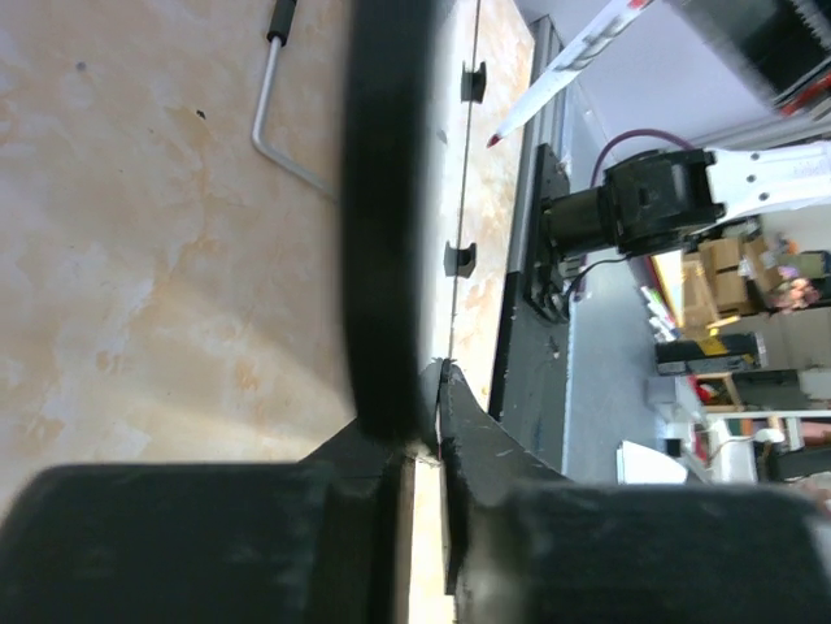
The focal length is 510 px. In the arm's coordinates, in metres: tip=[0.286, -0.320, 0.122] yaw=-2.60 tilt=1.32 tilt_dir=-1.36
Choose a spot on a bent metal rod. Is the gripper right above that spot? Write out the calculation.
Bent metal rod: pixel (264, 100)
Spot straight below the gripper: (226, 403)
Gap right in the image ≈ -0.001 m
Gap up in the image ≈ 0.152 m
Image right, in the arm's axes = (cos(yaw), sin(yaw)) = (cos(-2.60), sin(-2.60)) = (-0.857, -0.516)
Image up, in the arm's axes = (-sin(yaw), cos(yaw)) = (0.516, -0.857)
Move = gap right × image right + gap up × image up = -0.001 × (-0.857, -0.516) + 0.152 × (0.516, -0.857) = (0.079, -0.130) m
Target = tip + move = (0.286, -0.320) + (0.079, -0.130) = (0.365, -0.450) m
Distance to move = √(0.079² + (-0.130)²) = 0.152 m
Lined up (within 0.02 m)? 0.152 ≥ 0.02, so no
